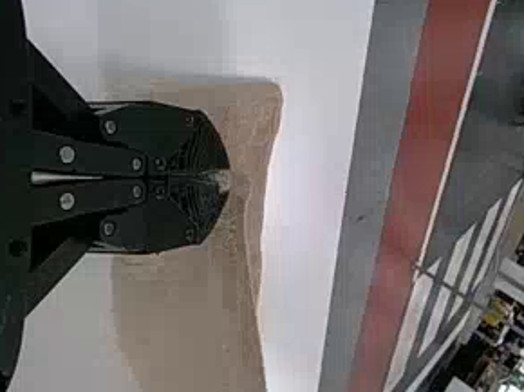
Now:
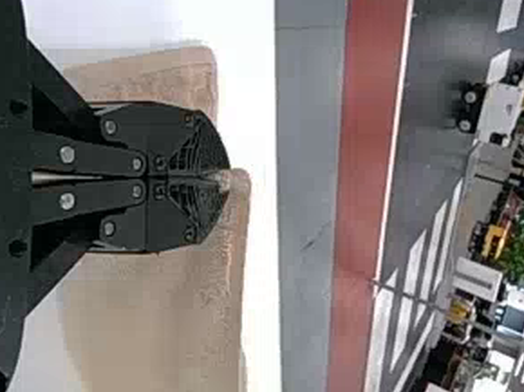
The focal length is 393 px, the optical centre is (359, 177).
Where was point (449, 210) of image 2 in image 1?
[502, 209]
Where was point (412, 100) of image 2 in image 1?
[483, 90]
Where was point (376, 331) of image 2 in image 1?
[410, 313]
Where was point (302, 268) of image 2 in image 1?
[349, 239]
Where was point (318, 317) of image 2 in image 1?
[357, 289]
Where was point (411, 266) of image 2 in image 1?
[454, 258]
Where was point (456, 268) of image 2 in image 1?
[500, 268]
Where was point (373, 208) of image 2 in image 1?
[426, 194]
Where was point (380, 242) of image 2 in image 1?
[427, 229]
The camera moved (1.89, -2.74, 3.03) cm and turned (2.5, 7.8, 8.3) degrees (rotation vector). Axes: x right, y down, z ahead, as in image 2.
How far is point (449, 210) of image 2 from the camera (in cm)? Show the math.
In image 1: (502, 209)
Lens distortion: small
Corrected for the turn = (502, 209) rotated by (-2.5, -7.8, -8.3) degrees = (449, 208)
Parallax in y = 208 - 210 = -2 px, too small to triangulate
Depth by eye ≈ 630.2 cm
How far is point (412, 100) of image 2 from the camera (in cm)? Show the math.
In image 1: (483, 90)
Lens distortion: small
Corrected for the turn = (483, 90) rotated by (-2.5, -7.8, -8.3) degrees = (414, 98)
Parallax in x = 414 - 412 = 2 px, too small to triangulate
Depth by eye ≈ 337.4 cm
